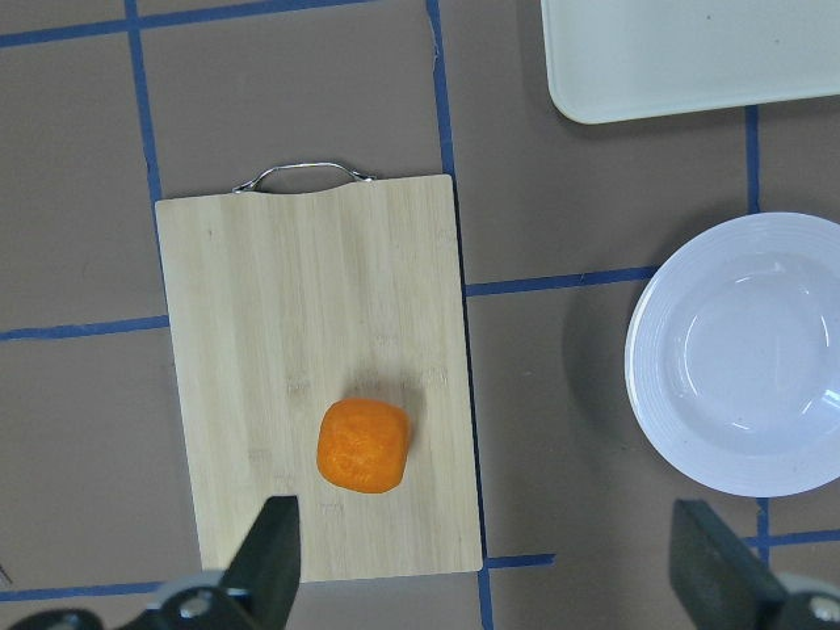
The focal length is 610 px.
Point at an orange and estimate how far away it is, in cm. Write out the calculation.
Pixel: (364, 445)
Endpoints: (354, 492), (372, 399)
Size in pixels = sqrt((372 - 354)**2 + (492 - 399)**2) = 95 px
Actual size ~ 7.3 cm
Distance = focal length * actual size / size in pixels = 610 * 7.3 / 95 = 46.9 cm
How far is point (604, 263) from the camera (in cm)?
50.3
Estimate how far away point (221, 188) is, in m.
0.509
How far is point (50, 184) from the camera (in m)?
0.514
